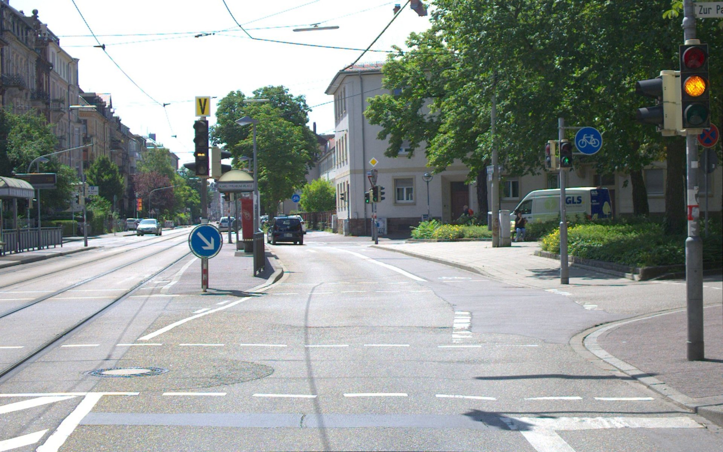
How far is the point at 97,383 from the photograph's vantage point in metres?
11.7

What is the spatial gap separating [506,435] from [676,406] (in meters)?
2.30

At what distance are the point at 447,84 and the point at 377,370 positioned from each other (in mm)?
59942

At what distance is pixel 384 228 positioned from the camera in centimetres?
6741

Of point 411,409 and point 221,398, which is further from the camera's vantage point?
point 221,398

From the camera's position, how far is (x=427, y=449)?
8.46m

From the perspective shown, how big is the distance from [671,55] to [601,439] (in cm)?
2279

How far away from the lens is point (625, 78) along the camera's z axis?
30.5m

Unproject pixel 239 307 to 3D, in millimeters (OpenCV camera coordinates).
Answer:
(-2060, 1485, 22287)

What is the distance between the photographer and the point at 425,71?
71.1 meters

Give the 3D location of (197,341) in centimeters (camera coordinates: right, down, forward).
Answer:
(-197, 146, 1578)

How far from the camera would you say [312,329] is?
1775 cm

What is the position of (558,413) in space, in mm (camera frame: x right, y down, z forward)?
(1576, 1504, 10201)

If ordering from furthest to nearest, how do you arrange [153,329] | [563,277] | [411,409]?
[563,277]
[153,329]
[411,409]

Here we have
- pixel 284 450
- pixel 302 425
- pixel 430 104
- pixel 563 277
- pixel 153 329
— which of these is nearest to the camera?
pixel 284 450

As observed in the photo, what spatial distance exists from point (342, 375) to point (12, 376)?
316 centimetres

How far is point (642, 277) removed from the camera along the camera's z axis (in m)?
28.5

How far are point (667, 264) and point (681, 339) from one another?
13.3 meters

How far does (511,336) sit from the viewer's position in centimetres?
1679

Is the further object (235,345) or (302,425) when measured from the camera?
(235,345)

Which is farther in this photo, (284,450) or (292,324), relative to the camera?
(292,324)

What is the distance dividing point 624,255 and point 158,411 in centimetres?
2257

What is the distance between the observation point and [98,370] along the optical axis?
12.7 metres
